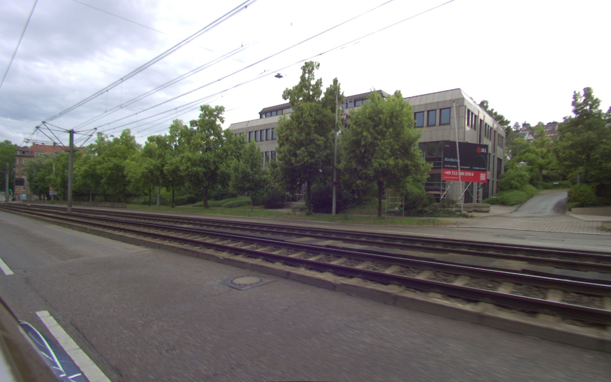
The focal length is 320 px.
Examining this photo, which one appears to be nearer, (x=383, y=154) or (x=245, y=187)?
(x=383, y=154)

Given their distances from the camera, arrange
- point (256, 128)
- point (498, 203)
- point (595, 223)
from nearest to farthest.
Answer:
point (595, 223) → point (498, 203) → point (256, 128)

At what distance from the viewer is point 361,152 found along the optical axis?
2076 cm

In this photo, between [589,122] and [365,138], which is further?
[589,122]

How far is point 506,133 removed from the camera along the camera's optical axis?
5000 centimetres

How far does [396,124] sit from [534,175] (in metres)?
33.4

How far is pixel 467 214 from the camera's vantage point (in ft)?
73.2

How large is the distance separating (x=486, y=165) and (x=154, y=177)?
35.1 m

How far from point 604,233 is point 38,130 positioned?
39423 mm

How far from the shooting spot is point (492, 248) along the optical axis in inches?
339

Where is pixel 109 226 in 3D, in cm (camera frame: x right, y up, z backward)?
(-1030, -190, -1713)

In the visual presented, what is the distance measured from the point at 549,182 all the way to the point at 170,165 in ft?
187

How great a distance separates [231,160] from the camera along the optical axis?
120ft

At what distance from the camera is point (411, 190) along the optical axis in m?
26.0

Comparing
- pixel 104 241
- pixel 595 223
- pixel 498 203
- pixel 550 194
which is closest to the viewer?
pixel 104 241

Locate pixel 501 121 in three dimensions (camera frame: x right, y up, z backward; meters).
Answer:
(31.37, 10.38, -49.73)

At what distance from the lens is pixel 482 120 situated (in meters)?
36.8

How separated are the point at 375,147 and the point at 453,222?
6611 millimetres

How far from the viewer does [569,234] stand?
586 inches

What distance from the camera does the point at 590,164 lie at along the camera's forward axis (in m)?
28.1

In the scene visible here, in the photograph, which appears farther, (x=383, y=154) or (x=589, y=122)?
(x=589, y=122)

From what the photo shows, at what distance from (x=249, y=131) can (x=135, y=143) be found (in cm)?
2172

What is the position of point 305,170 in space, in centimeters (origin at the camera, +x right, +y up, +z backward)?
(36, 146, -2439)
